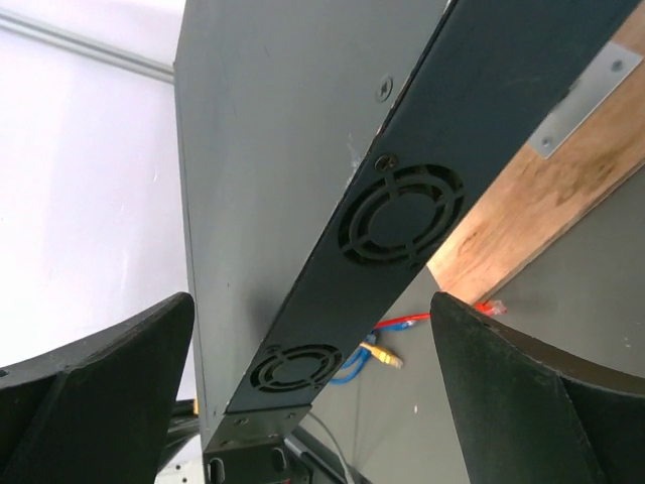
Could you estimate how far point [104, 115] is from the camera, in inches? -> ~33.3 in
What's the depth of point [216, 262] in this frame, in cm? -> ~19.8 cm
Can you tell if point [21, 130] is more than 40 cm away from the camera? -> Yes
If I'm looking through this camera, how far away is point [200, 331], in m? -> ~0.216 m
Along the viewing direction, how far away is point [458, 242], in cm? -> ~43.9 cm
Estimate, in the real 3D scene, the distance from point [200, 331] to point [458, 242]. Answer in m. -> ~0.316 m
